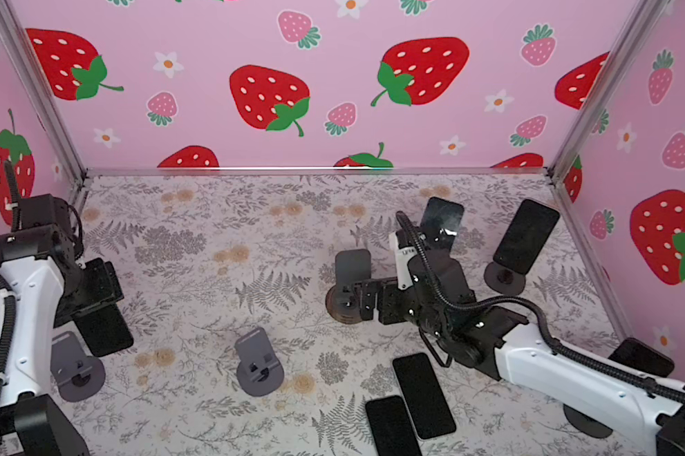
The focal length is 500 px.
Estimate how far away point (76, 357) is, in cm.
86.1
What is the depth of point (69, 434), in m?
0.451
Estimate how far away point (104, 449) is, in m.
0.835
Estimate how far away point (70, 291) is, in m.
0.668
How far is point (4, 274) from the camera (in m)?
0.535
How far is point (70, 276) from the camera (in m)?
0.652
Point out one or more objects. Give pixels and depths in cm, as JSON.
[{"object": "grey stand", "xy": [260, 373], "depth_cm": 85.9}]
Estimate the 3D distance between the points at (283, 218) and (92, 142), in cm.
49.3
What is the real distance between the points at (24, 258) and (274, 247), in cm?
60.3
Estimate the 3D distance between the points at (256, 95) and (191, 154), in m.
0.241
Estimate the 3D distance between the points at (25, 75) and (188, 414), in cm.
73.7
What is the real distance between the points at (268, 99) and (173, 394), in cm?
63.7
